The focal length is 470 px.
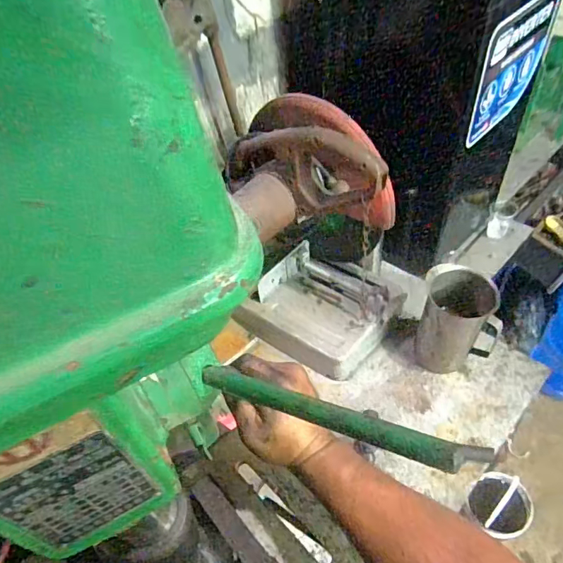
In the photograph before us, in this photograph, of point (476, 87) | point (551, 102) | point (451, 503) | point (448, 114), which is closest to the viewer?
point (451, 503)

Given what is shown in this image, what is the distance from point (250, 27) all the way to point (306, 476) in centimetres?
93.2

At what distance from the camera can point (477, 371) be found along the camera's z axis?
0.997 m

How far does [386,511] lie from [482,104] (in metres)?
0.795

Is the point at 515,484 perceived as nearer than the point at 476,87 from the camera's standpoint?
No

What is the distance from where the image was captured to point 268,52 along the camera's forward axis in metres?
1.106

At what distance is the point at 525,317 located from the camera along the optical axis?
1.794 m

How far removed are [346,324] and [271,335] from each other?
17.4 centimetres

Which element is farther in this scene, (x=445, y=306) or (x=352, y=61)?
(x=352, y=61)

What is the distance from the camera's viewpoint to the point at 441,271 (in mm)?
896

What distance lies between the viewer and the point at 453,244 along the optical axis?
1317 mm

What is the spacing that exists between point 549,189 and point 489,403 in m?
0.929

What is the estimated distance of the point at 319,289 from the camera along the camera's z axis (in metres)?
1.091

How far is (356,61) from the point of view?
3.388 ft

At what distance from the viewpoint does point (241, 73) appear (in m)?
1.091

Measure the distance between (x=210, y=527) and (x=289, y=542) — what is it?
0.301 feet

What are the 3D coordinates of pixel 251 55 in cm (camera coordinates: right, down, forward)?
(-6.1, -46.8, 108.4)

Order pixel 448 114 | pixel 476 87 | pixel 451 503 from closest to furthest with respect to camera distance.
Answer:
pixel 451 503 < pixel 476 87 < pixel 448 114

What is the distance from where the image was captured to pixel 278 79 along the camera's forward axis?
1163 millimetres

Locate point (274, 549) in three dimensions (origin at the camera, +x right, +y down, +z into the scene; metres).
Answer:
(-0.007, 0.295, 0.474)

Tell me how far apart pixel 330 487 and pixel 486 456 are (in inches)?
22.89

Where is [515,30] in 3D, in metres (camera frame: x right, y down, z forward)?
(0.396, -0.412, 0.858)

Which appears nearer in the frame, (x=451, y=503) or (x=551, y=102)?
(x=451, y=503)
